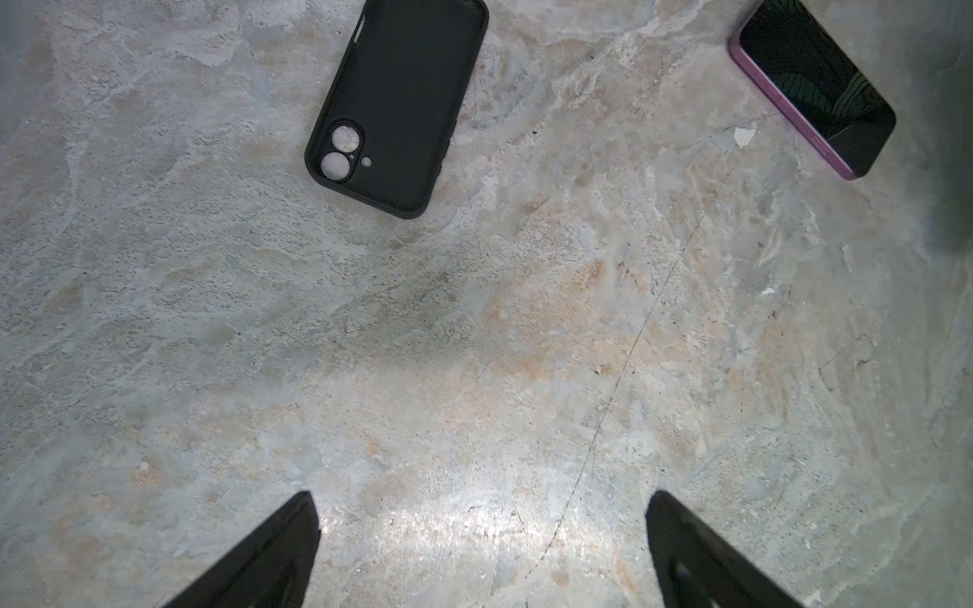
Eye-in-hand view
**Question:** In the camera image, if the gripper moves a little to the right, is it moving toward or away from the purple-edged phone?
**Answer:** toward

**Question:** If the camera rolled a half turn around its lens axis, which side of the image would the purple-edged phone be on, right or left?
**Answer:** left

